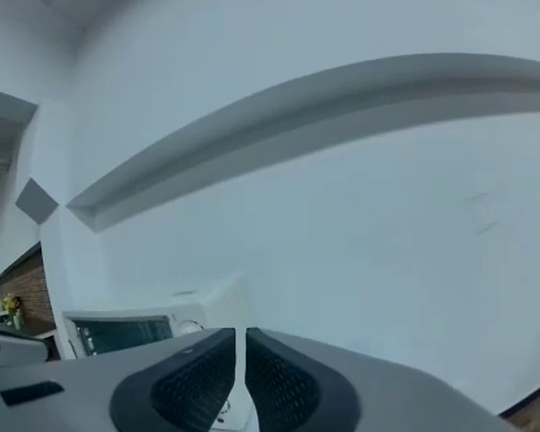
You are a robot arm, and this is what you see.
Which of these two is further from the camera: the spot at pixel column 385, row 306, the spot at pixel column 178, row 142?

When the spot at pixel column 385, row 306 and the spot at pixel column 178, row 142 are compared by camera distance, the farther is the spot at pixel column 178, row 142.

Tell me the distance from the viewpoint to the spot at pixel column 98, row 263.

The distance between the lens and the spot at pixel column 98, row 263 is 78.5 cm.

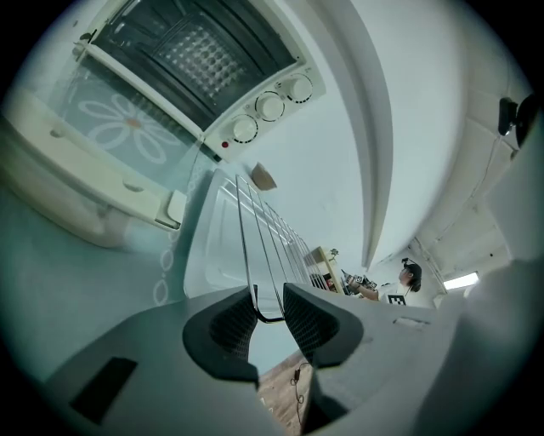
Which of these two is further from the camera: the spot at pixel column 243, row 106, the spot at pixel column 320, row 246?

When the spot at pixel column 243, row 106 and the spot at pixel column 320, row 246 are compared by camera distance, the farther is the spot at pixel column 320, row 246.

Tell me the distance from the viewpoint to the spot at pixel column 197, row 270.

The distance between the lens and the spot at pixel column 197, row 270 is 8.6 cm.

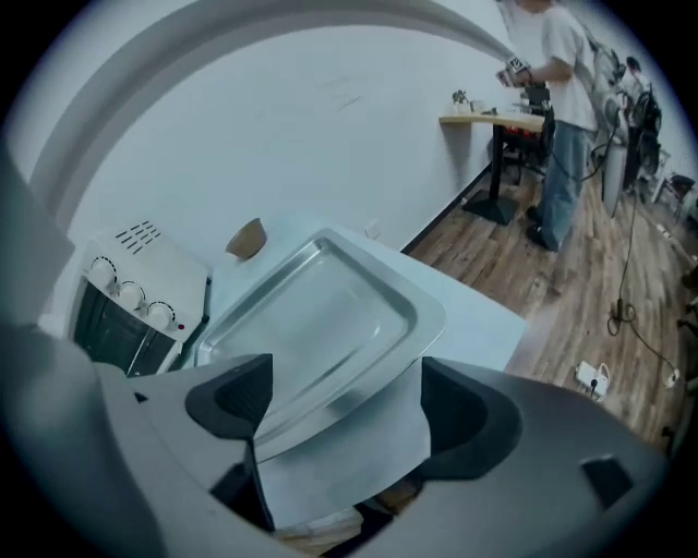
Which of these two is further from the camera: the spot at pixel column 378, row 167, the spot at pixel column 325, row 395?

When the spot at pixel column 378, row 167 and the spot at pixel column 325, row 395 are compared by camera distance, the farther is the spot at pixel column 378, row 167.

Tell me the distance from the viewpoint to the spot at pixel column 224, row 277.

The distance between the lens and the spot at pixel column 224, row 277 is 36.8 cm.

